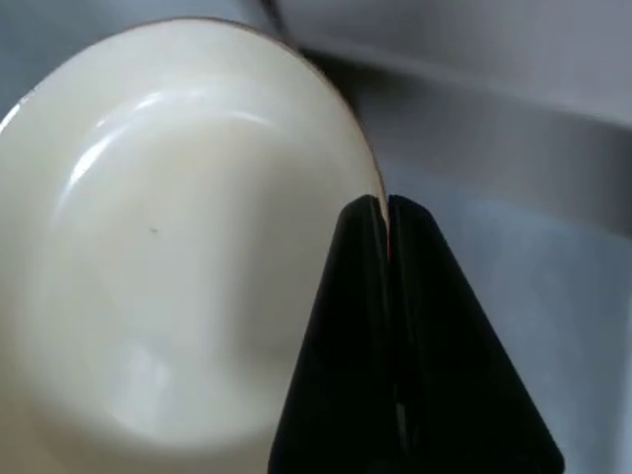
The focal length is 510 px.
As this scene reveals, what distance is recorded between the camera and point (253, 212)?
160mm

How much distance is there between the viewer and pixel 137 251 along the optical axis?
0.170 meters

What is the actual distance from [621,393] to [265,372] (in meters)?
0.615

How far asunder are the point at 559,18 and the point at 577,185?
26.9 centimetres

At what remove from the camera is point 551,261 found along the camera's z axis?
2.170ft

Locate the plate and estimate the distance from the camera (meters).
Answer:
(145, 259), 0.169 meters

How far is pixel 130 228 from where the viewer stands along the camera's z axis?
171 mm

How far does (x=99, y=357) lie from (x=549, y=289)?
24.30 inches

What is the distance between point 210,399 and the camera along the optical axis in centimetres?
15.8

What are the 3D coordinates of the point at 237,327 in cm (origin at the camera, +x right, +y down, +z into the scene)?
(-2.3, 2.7, 15.8)

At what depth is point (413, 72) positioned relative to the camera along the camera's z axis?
0.360 m

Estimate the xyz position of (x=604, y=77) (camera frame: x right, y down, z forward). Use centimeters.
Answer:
(18.6, -10.2, 31.8)

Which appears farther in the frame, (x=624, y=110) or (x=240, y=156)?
(x=624, y=110)

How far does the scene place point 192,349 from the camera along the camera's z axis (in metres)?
0.161

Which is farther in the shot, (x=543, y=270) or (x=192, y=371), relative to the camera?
(x=543, y=270)

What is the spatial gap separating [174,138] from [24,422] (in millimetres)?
95

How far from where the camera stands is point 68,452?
154 millimetres

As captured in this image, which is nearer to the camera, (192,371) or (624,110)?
(192,371)
